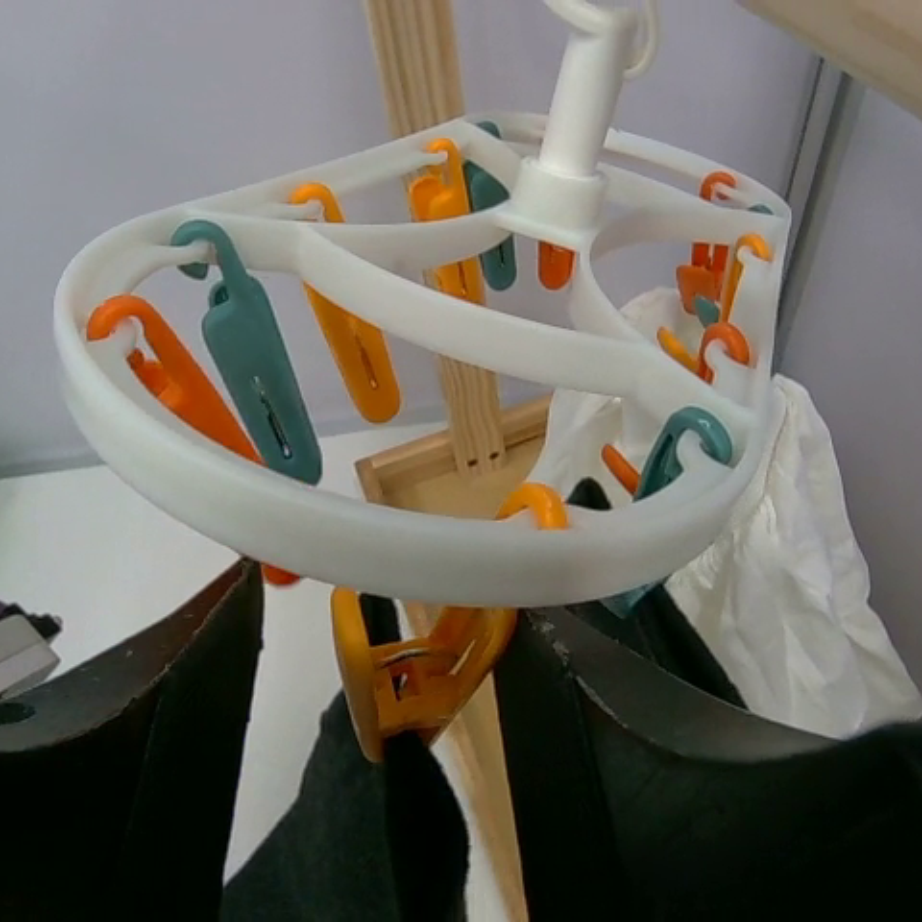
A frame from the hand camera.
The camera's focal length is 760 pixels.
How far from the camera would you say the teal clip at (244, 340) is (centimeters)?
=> 17.1 cm from the camera.
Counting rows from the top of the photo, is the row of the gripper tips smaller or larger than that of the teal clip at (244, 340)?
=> The row number is larger for the gripper tips.
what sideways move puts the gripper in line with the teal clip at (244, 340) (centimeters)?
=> Just about 3.0 cm left.
